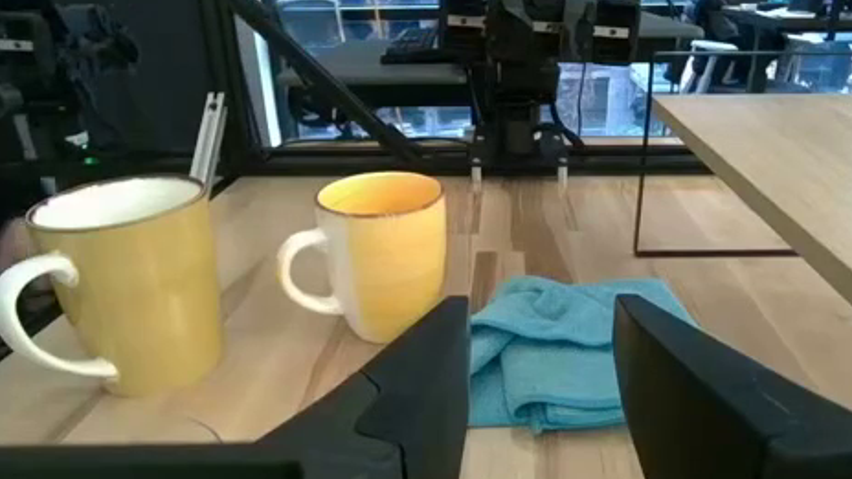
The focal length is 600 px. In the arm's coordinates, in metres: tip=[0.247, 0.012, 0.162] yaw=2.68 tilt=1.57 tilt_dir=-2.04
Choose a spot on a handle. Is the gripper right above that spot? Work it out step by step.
Handle: at (50, 263)
Spot straight below the gripper: below the image
Gap right in the image: about -0.242 m
Gap up in the image: about 0.188 m
Image right, in the arm's axes = (cos(yaw), sin(yaw)) = (cos(2.68), sin(2.68)) = (-0.895, 0.445)
Image up, in the arm's axes = (-sin(yaw), cos(yaw)) = (-0.445, -0.895)
Move = gap right * image right + gap up * image up = -0.242 * (-0.895, 0.445) + 0.188 * (-0.445, -0.895) = (0.133, -0.276) m
Goal = tip + move = (0.247, 0.012) + (0.133, -0.276) = (0.380, -0.264) m
Length of the move = sqrt(0.133^2 + (-0.276)^2) = 0.306 m
Lined up (within 0.02 m)? 0.306 >= 0.02, so no
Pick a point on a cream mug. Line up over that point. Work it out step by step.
Cream mug: at (381, 233)
Spot straight below the gripper: below the image
Gap right in the image: about -0.079 m
Gap up in the image: about 0.248 m
Image right, in the arm's axes = (cos(yaw), sin(yaw)) = (cos(2.68), sin(2.68)) = (-0.895, 0.445)
Image up, in the arm's axes = (-sin(yaw), cos(yaw)) = (-0.445, -0.895)
Move = gap right * image right + gap up * image up = -0.079 * (-0.895, 0.445) + 0.248 * (-0.445, -0.895) = (-0.040, -0.257) m
Goal = tip + move = (0.247, 0.012) + (-0.040, -0.257) = (0.207, -0.245) m
Length of the move = sqrt((-0.040)^2 + (-0.257)^2) = 0.260 m
Lined up before moving (within 0.02 m)? 0.260 >= 0.02, so no
